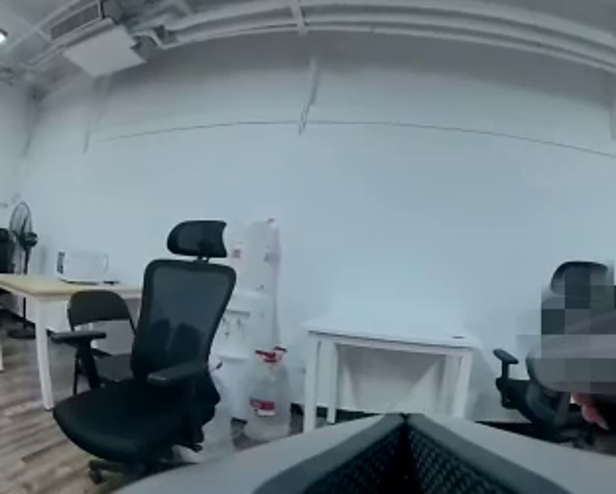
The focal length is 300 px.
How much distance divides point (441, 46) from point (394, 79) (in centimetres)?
51.2

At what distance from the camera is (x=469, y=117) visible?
184.8cm

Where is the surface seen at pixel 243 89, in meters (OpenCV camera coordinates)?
(-0.595, -1.326, 2.486)

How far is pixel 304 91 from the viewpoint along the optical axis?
229.5 centimetres

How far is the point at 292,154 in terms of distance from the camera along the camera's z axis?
7.350 feet

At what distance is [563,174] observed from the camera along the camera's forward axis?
1.572 meters

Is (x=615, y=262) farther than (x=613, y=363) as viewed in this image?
Yes

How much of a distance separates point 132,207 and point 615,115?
4187mm

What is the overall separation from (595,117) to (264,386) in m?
3.080

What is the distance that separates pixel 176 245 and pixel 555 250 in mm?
2287

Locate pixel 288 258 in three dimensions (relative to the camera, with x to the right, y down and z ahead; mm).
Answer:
(-140, 82, 2147)

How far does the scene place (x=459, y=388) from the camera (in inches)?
46.50

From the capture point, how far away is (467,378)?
3.844ft

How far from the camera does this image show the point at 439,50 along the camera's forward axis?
1.993m

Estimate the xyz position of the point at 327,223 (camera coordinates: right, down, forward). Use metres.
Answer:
(0.132, -0.165, 2.081)

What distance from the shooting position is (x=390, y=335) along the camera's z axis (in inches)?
51.87

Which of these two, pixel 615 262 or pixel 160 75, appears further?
pixel 160 75

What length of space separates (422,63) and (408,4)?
57.4 cm

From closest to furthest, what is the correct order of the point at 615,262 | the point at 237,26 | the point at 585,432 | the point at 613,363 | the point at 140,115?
the point at 613,363
the point at 585,432
the point at 615,262
the point at 237,26
the point at 140,115

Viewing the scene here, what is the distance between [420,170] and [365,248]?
666 mm

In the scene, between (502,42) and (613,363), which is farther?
(502,42)

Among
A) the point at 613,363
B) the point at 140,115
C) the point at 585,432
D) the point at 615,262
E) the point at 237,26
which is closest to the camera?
the point at 613,363

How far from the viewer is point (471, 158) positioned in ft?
5.931
